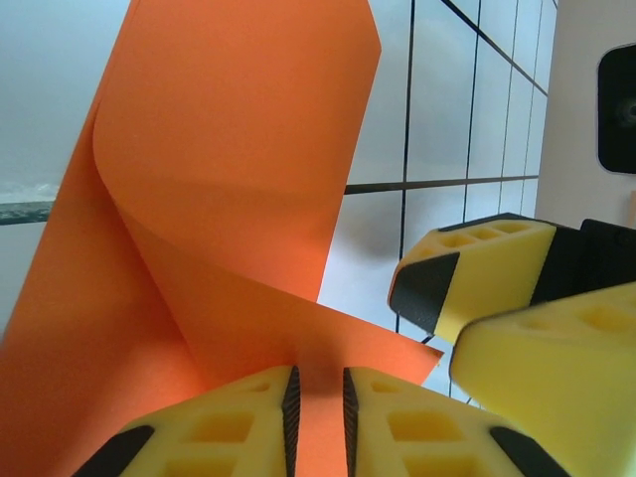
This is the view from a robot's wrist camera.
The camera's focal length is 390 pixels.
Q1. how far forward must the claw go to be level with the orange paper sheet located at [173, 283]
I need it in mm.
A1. 10 mm

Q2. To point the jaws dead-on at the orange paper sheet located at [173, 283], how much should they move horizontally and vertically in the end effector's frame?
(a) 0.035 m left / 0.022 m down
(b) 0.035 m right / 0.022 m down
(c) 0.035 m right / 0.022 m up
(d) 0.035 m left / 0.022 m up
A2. (d)

